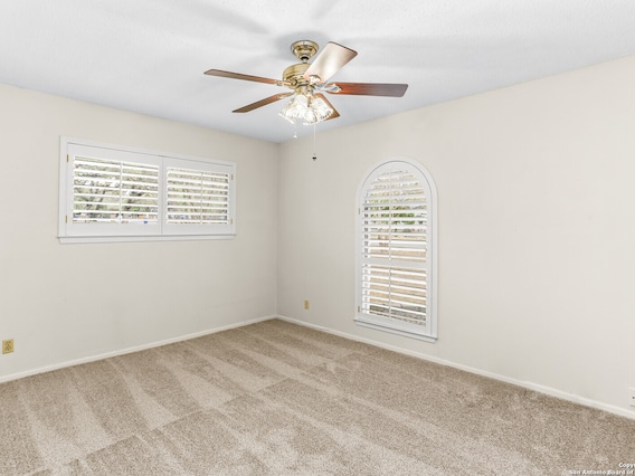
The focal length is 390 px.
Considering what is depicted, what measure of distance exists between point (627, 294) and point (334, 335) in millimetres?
2605

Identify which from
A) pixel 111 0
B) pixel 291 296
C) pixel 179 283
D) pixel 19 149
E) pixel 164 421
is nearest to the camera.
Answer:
pixel 111 0

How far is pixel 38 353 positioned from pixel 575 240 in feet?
13.9

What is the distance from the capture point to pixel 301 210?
4711mm

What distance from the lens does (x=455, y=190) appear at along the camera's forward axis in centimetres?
338

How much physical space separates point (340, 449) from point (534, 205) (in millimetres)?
2210

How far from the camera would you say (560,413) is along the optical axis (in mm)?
2599

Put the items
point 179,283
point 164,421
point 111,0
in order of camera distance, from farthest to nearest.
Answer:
point 179,283
point 164,421
point 111,0

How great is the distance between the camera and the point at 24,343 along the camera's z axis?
3.09 m

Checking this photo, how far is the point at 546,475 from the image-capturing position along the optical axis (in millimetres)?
1992

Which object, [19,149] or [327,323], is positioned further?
[327,323]

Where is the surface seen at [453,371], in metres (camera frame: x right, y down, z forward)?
(1.14, 1.13, 3.30)

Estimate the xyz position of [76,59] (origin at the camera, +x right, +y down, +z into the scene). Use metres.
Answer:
(-1.61, -1.19, 2.55)

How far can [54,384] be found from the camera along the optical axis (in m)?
2.94

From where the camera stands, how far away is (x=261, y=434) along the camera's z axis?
232cm

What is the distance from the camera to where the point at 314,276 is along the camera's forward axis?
15.0 ft

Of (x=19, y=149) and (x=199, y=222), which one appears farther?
(x=199, y=222)

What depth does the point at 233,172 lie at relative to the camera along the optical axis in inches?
177

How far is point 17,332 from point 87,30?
239 centimetres

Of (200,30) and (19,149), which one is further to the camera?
(19,149)

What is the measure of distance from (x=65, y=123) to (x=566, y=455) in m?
4.28

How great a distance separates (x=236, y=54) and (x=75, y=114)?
178 cm

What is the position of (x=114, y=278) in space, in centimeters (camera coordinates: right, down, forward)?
(-191, 38, 361)
